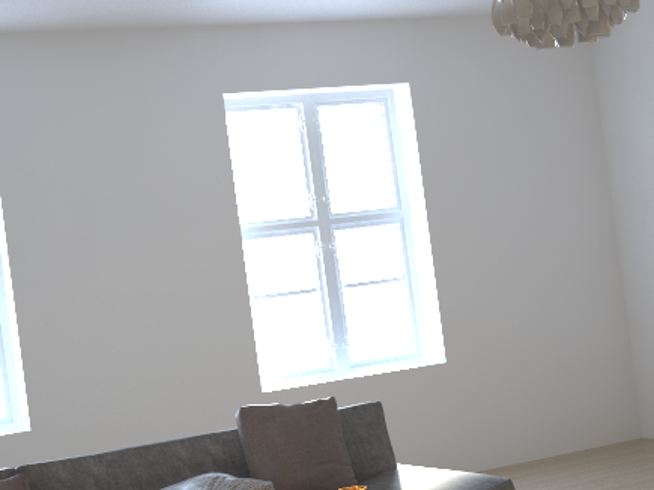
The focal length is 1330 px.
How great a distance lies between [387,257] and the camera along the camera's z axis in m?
8.23

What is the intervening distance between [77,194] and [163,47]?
3.19 feet

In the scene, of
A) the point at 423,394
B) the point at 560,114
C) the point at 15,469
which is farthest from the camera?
the point at 560,114

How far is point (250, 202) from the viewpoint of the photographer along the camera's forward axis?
7.89m

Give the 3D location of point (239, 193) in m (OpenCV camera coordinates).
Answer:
(-0.51, -0.30, 7.87)

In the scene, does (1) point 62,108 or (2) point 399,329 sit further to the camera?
(2) point 399,329

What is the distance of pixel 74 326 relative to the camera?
7.15 m

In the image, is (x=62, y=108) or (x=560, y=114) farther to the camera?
(x=560, y=114)

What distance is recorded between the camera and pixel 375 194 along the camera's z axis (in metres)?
8.23

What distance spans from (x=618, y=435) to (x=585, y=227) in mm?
1352

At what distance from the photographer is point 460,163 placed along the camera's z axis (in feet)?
26.9

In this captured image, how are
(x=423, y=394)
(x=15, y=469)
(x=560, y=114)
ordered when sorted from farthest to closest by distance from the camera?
(x=560, y=114) → (x=423, y=394) → (x=15, y=469)

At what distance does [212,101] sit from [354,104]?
1.02m

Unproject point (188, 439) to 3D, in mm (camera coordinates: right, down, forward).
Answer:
(-522, 735, 5029)

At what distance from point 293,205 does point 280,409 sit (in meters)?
3.08

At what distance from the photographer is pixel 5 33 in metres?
7.14

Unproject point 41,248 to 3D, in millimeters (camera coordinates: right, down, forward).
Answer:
(-1515, 21, 7118)

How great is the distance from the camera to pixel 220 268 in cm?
751

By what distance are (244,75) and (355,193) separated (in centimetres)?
105

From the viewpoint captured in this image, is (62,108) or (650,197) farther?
(650,197)

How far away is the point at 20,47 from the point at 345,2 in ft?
5.83

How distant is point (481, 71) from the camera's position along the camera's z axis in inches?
328

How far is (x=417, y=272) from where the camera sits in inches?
325
